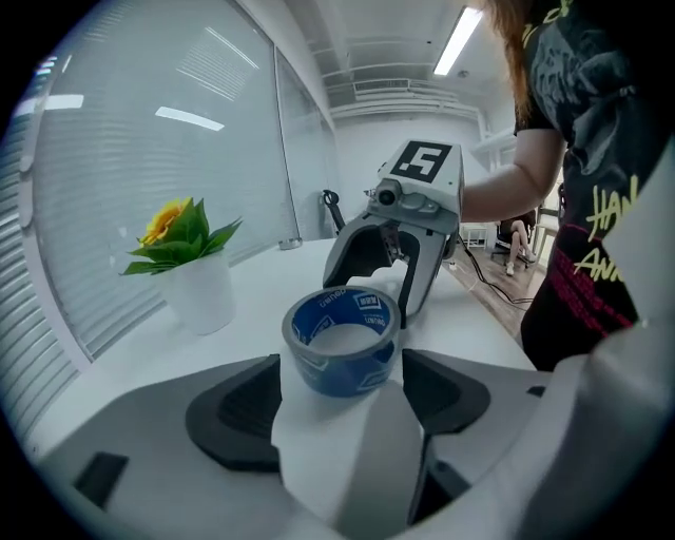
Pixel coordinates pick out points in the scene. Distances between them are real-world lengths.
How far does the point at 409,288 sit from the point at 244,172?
2.439ft

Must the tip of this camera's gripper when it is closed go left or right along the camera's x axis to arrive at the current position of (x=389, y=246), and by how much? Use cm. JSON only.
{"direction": "right", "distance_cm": 5.9}

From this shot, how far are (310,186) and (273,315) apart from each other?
4.372 feet

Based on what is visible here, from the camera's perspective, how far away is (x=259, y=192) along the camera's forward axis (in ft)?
2.118

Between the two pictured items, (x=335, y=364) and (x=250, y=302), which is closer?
(x=335, y=364)

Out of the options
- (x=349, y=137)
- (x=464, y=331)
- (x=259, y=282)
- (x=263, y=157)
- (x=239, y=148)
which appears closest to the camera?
(x=464, y=331)

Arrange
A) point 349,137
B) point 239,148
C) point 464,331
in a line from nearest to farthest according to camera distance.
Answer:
point 464,331 < point 239,148 < point 349,137

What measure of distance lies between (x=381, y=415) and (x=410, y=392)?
0.037m

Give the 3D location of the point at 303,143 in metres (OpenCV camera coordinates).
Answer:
(-0.308, -1.064, 1.095)

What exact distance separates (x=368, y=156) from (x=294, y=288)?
321.3cm

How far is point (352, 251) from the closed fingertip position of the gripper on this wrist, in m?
0.125

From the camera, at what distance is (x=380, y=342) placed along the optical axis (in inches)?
3.91

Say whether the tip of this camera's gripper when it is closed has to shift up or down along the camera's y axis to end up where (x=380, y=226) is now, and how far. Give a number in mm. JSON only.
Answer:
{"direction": "up", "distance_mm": 109}

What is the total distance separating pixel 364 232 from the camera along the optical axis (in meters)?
0.199

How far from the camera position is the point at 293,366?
0.141 m

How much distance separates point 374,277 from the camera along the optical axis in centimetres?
30.9

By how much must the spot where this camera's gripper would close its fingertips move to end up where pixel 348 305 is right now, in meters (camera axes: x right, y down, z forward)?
(0.001, -0.018, 0.055)

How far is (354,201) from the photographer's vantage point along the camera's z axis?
289.4 centimetres

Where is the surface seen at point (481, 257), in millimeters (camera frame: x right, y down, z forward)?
(2531, -246, 2293)

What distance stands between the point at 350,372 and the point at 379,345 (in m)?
0.027

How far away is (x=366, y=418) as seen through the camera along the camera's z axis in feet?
0.296

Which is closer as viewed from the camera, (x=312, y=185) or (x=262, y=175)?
(x=262, y=175)

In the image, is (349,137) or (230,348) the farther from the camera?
(349,137)

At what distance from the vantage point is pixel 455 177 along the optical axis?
0.409 ft

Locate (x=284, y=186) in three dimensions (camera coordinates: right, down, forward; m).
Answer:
(-0.332, -0.508, 0.848)

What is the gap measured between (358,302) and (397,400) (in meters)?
0.095

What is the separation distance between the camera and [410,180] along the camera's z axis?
0.153m
